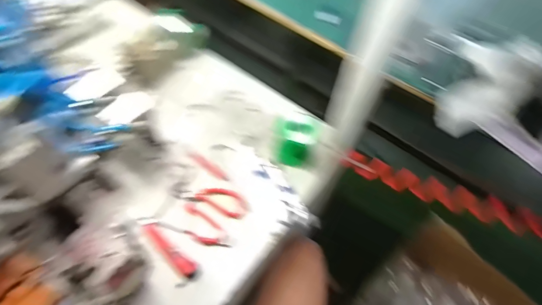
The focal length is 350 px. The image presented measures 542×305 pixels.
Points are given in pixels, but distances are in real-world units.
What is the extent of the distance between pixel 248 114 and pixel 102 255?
36.6 centimetres

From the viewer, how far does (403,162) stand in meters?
1.338

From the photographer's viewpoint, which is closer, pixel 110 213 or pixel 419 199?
pixel 110 213

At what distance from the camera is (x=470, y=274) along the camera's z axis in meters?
0.979

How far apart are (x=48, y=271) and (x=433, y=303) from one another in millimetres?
988

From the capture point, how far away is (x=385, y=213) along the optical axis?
3.664 feet

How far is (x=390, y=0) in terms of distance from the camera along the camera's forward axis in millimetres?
413

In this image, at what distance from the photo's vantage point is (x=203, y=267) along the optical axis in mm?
524

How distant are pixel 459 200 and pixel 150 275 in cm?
94.4

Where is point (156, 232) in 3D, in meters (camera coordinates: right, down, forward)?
(-0.179, 0.125, 0.548)

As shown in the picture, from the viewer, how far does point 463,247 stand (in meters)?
1.001

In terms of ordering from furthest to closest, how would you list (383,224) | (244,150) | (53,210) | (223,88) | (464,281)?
1. (383,224)
2. (464,281)
3. (223,88)
4. (244,150)
5. (53,210)

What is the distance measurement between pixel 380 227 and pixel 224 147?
2.284ft

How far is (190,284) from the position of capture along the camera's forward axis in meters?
0.512

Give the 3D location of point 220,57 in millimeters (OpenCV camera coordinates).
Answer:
(-115, -218, 800)

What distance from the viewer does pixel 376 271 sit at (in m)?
1.062

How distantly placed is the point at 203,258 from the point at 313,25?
626 mm

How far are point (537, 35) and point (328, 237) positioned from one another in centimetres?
91.1

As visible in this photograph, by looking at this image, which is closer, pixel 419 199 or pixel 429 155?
pixel 419 199

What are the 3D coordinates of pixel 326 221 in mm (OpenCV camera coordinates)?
(191, 239, 1205)

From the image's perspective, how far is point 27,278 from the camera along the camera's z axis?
0.378m

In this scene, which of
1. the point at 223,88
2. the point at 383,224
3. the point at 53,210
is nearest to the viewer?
the point at 53,210

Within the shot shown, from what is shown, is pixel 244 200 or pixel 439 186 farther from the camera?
pixel 439 186
